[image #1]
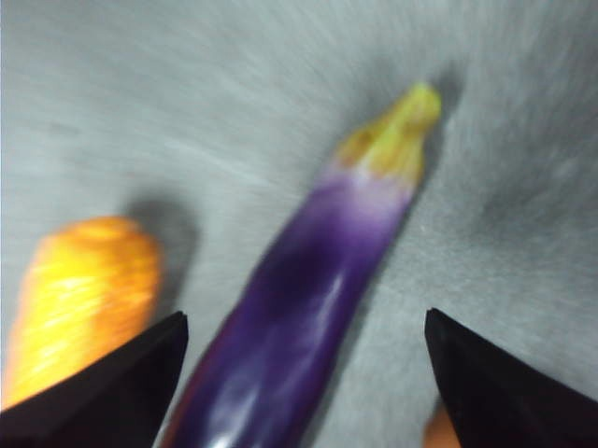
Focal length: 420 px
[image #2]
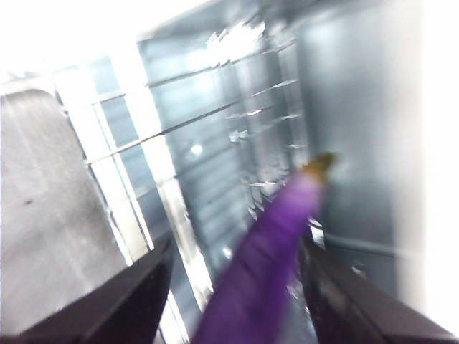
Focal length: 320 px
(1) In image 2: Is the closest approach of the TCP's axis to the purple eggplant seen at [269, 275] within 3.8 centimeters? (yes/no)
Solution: no
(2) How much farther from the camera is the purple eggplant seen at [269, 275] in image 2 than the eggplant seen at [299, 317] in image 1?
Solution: 4.7 centimeters
